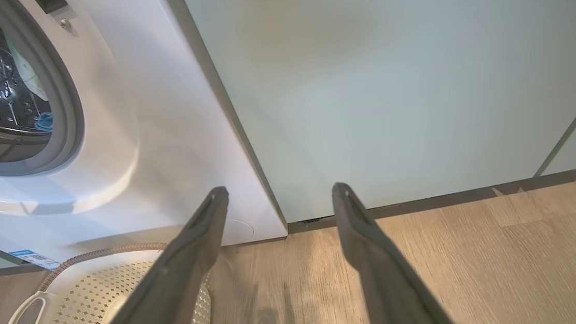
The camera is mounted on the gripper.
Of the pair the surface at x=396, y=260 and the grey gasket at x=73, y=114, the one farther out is the grey gasket at x=73, y=114.
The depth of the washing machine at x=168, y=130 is 281 mm.
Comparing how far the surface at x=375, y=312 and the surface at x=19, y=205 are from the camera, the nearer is the surface at x=375, y=312.
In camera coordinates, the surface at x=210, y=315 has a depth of 464 mm.
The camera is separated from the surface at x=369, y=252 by 73 mm.
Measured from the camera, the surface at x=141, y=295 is 60 mm away.
